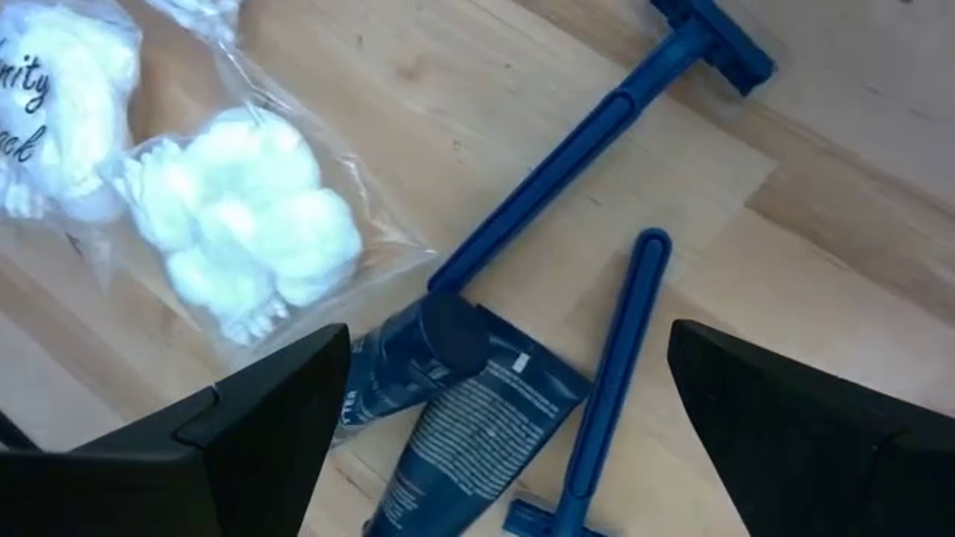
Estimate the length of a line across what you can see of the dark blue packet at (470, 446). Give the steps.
Physical span: about 3.8 cm
Endpoints: (419, 419), (519, 472)
Span in the image = sqrt((519 - 419)^2 + (472 - 419)^2) = 113 px
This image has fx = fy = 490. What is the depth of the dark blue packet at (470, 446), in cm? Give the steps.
Distance = focal length * physical span / span in the image = 490 * 3.8 / 113 = 16.5 cm
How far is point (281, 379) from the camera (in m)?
0.076
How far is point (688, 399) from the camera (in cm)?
10.0
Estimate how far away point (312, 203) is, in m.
0.160
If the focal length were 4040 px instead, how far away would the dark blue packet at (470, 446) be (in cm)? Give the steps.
Distance = focal length * physical span / span in the image = 4040 * 3.8 / 113 = 135.9 cm
